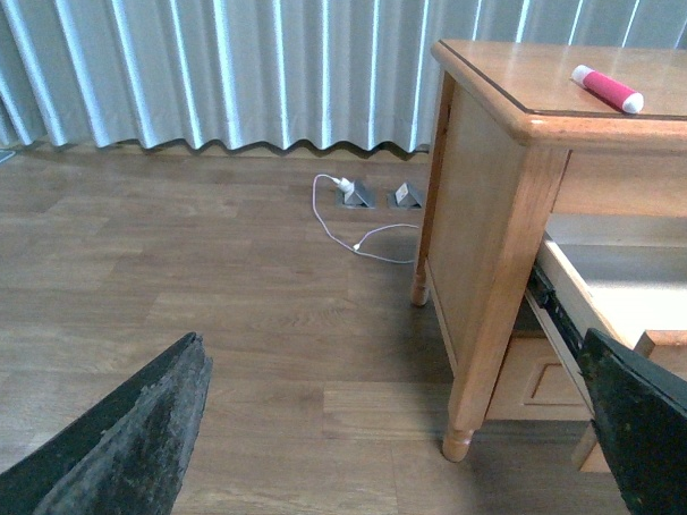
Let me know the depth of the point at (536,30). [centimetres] about 141.5 centimetres
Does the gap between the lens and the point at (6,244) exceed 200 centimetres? no
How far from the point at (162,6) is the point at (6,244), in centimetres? about 83.1 centimetres
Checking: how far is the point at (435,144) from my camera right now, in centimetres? about 73.1 centimetres
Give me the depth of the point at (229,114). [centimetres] about 155.7 centimetres
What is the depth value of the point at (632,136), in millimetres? about 357 millimetres
